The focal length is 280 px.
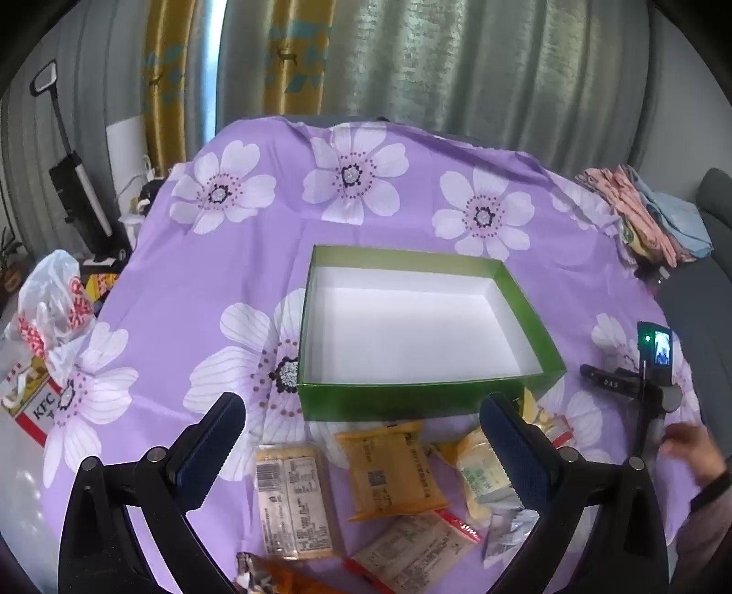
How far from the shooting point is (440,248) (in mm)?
517

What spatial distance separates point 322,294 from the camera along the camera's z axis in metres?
0.379

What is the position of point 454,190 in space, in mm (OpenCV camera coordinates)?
(194, -261, 540)

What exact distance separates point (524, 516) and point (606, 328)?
42.9cm

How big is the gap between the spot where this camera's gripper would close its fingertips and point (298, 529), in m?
0.143

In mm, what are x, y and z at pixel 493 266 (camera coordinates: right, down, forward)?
(192, -67, 380)

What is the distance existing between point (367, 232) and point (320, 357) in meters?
0.303

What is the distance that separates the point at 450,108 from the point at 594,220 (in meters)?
0.614

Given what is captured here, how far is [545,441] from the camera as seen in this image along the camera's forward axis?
67mm

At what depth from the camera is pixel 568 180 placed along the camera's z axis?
0.490 m

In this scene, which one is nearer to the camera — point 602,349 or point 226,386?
point 226,386

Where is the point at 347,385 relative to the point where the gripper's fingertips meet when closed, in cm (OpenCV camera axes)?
(-1.1, 2.0, 7.7)

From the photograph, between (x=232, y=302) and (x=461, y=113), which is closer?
(x=232, y=302)

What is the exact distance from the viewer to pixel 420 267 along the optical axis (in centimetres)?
37.5

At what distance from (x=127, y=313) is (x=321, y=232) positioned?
35.7 centimetres

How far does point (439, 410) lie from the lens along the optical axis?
0.253 m

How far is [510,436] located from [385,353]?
24.6 cm

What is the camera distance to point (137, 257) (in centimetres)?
37.3

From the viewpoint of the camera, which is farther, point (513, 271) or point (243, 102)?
point (243, 102)

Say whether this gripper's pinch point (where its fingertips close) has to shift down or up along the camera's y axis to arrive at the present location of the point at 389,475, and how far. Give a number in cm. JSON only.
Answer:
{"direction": "down", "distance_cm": 9.4}

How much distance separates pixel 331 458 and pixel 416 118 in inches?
40.13

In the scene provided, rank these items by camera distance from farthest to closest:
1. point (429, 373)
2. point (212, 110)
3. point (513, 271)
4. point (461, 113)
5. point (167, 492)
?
point (461, 113) > point (212, 110) > point (513, 271) > point (429, 373) > point (167, 492)

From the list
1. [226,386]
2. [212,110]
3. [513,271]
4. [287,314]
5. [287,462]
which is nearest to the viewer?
[287,462]

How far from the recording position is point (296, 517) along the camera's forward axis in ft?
0.560

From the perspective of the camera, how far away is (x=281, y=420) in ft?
0.820

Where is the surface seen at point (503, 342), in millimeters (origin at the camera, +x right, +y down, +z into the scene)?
(192, 41, 354)

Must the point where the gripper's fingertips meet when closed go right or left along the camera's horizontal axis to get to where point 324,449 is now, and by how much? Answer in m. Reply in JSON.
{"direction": "left", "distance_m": 0.035}
